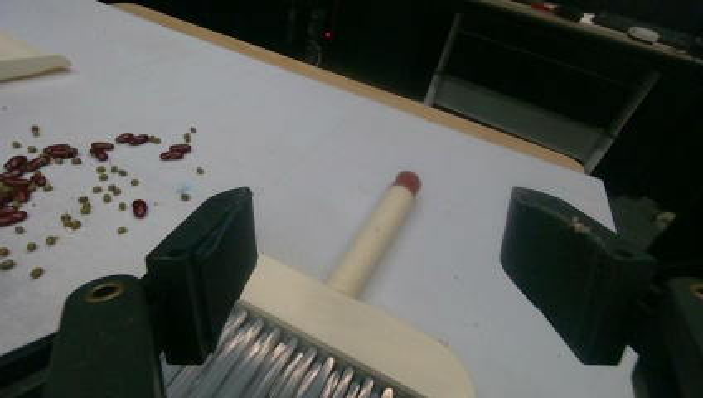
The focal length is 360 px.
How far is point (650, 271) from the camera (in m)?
0.063
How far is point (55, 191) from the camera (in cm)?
23.4
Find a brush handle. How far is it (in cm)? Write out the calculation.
Pixel: (357, 264)
Edges: (365, 225), (390, 241)
Size in pixels = sqrt((390 - 365)^2 + (241 - 225)^2) = 30 px
True size: about 2.1 cm
Distance = focal length * true size / size in pixels = 360 * 2.1 / 30 = 25.2 cm
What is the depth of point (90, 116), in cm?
30.9
